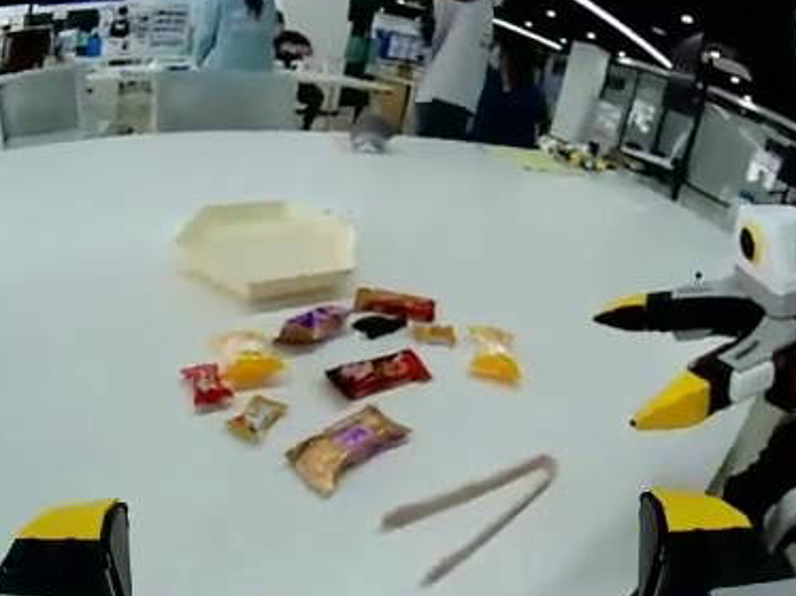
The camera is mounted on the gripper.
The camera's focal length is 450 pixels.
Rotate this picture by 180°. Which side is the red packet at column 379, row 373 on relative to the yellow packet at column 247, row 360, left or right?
left
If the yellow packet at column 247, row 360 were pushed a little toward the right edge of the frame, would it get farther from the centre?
no
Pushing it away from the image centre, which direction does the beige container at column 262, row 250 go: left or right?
left
